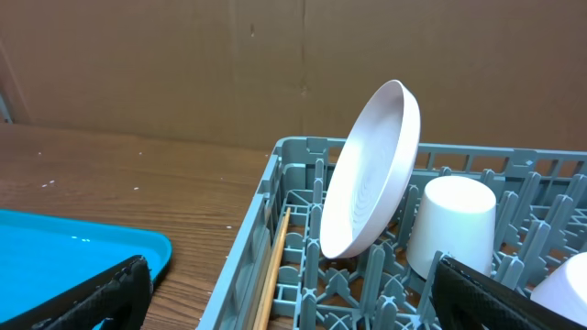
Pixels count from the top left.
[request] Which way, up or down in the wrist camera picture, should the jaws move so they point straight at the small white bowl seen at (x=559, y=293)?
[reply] down
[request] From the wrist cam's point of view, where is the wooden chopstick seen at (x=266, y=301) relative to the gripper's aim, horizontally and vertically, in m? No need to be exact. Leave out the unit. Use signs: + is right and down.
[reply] [-0.02, 0.14]
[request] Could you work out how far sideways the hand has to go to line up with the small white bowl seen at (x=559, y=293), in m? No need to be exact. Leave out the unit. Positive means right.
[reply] 0.20
